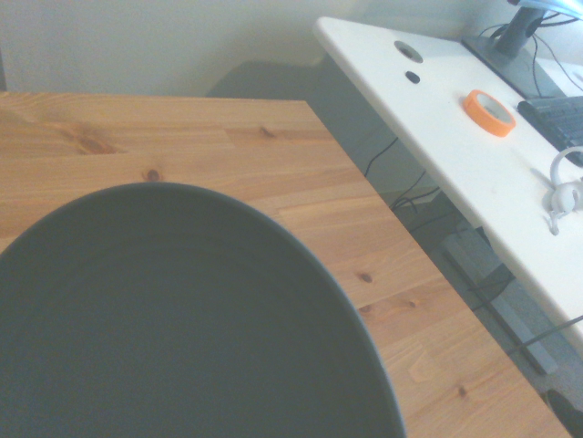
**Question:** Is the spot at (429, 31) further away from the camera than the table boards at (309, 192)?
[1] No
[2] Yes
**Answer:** [2]

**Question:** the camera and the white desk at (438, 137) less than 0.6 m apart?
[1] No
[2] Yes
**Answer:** [1]

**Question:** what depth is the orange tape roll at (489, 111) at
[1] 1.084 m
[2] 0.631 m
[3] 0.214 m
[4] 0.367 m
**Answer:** [1]

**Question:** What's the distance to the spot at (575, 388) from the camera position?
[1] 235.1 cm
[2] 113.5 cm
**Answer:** [1]

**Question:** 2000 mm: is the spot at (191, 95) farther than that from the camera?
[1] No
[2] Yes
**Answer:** [1]

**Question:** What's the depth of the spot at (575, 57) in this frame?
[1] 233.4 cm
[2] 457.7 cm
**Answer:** [1]

